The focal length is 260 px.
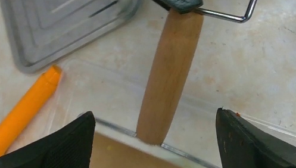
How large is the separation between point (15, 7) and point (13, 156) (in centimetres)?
47.0

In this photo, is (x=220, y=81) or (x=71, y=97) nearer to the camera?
(x=220, y=81)

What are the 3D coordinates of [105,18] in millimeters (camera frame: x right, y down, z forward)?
(-66, -102, 401)

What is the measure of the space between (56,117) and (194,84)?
233 mm

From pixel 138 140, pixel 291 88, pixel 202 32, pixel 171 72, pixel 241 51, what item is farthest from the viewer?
pixel 138 140

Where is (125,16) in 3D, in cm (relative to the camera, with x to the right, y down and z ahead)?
(-3.3, -10.1, 38.5)

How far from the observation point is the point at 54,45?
43.6cm

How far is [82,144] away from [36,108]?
0.34m

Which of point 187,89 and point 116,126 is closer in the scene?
point 187,89

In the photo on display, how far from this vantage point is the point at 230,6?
33.0 cm

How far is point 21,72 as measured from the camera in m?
0.46

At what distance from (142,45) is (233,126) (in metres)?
0.27

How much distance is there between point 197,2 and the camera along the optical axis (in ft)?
0.40

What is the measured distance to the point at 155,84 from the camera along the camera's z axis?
15.4 centimetres

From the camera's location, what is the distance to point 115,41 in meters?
0.39

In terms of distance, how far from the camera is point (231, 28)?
327 millimetres

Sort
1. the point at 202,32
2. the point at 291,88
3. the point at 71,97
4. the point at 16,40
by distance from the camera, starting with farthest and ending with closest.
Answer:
1. the point at 16,40
2. the point at 71,97
3. the point at 202,32
4. the point at 291,88

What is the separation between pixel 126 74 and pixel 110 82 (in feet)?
0.10

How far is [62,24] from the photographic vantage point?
433 mm

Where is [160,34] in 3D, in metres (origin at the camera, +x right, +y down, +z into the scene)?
(0.017, -0.070, 0.365)

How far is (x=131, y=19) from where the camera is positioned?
0.38 m

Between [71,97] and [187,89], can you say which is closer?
[187,89]

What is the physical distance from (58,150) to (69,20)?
374mm
